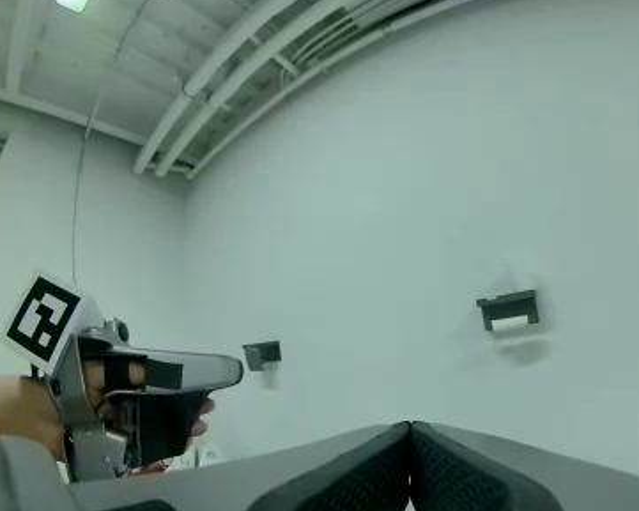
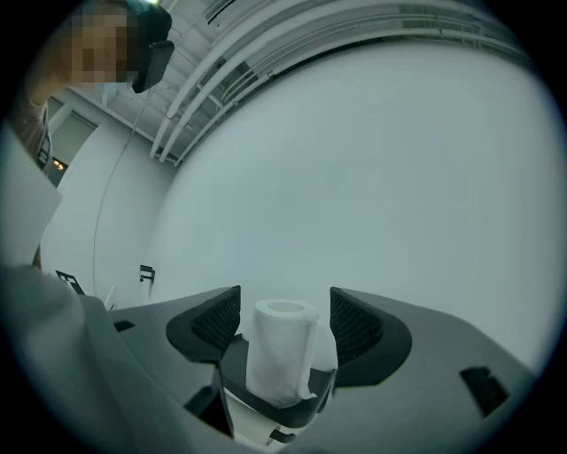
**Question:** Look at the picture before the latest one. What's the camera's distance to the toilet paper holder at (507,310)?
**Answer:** Looking through the camera, the toilet paper holder at (507,310) is about 66.0 cm away.

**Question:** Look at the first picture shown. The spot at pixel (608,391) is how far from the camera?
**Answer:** The spot at pixel (608,391) has a depth from the camera of 39.5 cm.

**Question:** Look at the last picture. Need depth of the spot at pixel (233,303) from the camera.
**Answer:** The spot at pixel (233,303) is at a depth of 7.8 cm.

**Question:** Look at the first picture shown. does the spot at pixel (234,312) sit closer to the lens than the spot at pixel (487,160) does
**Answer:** No.

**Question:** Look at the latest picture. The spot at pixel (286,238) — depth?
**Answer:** The spot at pixel (286,238) is at a depth of 22.2 cm.

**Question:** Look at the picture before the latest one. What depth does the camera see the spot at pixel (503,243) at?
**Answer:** Measured from the camera, the spot at pixel (503,243) is 71.1 cm away.

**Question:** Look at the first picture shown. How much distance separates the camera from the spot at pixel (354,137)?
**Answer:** By my estimate, the spot at pixel (354,137) is 123.0 cm from the camera.

